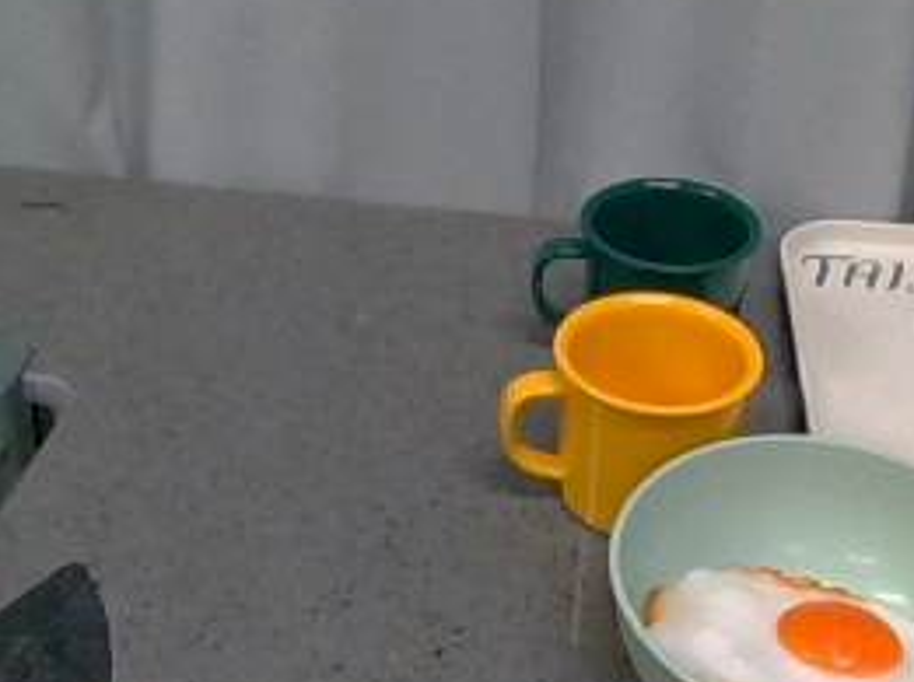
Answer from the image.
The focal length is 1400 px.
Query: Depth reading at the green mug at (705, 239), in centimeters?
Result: Close to 60.6 cm.
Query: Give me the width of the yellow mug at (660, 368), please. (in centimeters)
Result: Probably around 8.9 cm.
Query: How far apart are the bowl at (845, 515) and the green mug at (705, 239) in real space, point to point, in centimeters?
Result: Roughly 16.8 cm.
